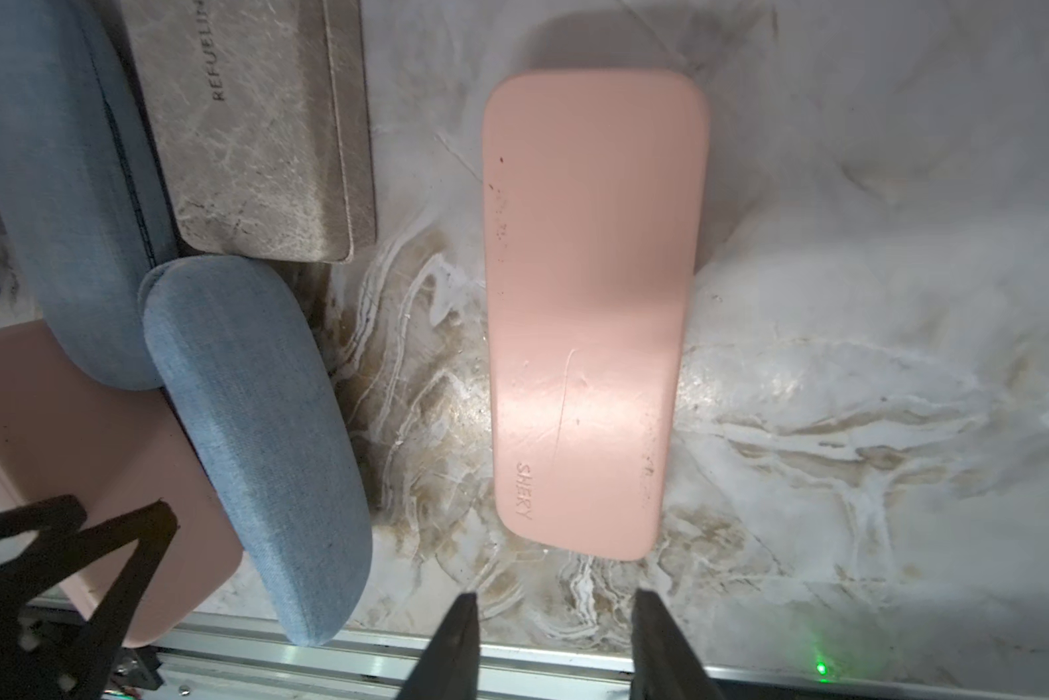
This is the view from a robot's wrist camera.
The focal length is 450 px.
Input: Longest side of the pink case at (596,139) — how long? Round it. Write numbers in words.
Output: Six inches.
